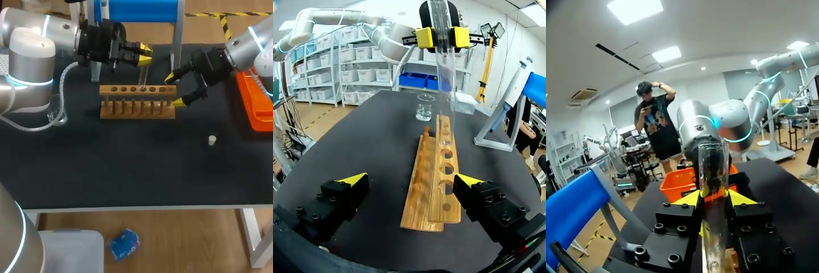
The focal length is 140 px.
Tell me the distance from the camera to point 657,165. -> Somewhere near 252 cm.
Tell me the distance from the camera to point 795,39. -> Somewhere near 184 cm.
Tell me the distance from the camera to point 655,60. -> Somewhere near 295 cm.
